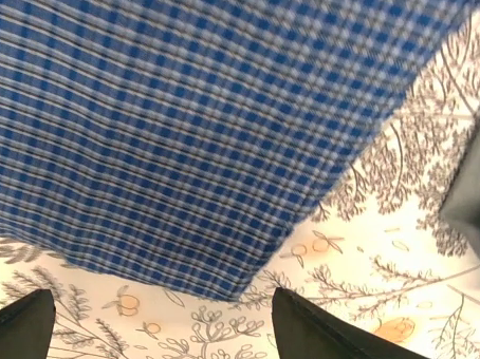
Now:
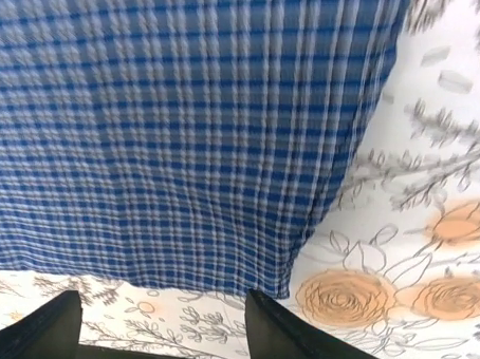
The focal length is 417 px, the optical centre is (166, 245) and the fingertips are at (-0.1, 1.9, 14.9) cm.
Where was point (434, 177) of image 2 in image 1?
[378, 301]
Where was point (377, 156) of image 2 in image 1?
[346, 285]
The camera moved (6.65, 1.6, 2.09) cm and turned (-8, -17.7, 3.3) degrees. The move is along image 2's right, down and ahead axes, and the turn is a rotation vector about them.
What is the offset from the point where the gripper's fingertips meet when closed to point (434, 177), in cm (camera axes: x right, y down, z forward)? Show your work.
Match in image 1: (378, 301)
Lens distortion: small
Corrected for the turn = (378, 301) rotated by (8, 17.7, -3.3) degrees = (577, 229)
Shift in x = 577 − 434 = 143 px
Pixels from centre = 577 − 166 = 411 px
Depth = (focal length × move right − pixels from centre × move ahead) / shift = (417 × 6.65 − 411 × 2.09) / 143 = (2773.05 − 858.99) / 143 = 1914.06 / 143 = 13.4 cm
Right of the camera = (x − centre x) × depth / focal length = (434 − 166) × 13.4 / 417 = 8.6 cm
Down from the camera = (y − centre y) × depth / focal length = (177 − 245) × 13.4 / 417 = -2.2 cm
Offset = (right, down, depth) − fingertips = (8.6, -2.2, 13.4) − (-0.1, 1.9, 14.9) = (8.7, -4.1, -1.5) cm
Between the fingers? no
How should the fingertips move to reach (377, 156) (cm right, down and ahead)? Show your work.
Match in image 1: (346, 285)
Lens distortion: small
Corrected for the turn = (346, 285) rotated by (8, 17.7, -3.3) degrees = (529, 212)
Shift in x = 529 − 377 = 152 px
Pixels from centre = 529 − 166 = 363 px
Depth = (focal length × move right − pixels from centre × move ahead) / shift = (417 × 6.65 − 363 × 2.09) / 152 = (2773.05 − 758.67) / 152 = 2014.38 / 152 = 13.3 cm
Right of the camera = (x − centre x) × depth / focal length = (377 − 166) × 13.3 / 417 = 6.7 cm
Down from the camera = (y − centre y) × depth / focal length = (156 − 245) × 13.3 / 417 = -2.8 cm
Offset = (right, down, depth) − fingertips = (6.7, -2.8, 13.3) − (-0.1, 1.9, 14.9) = (6.8, -4.7, -1.6) cm
Between the fingers? no
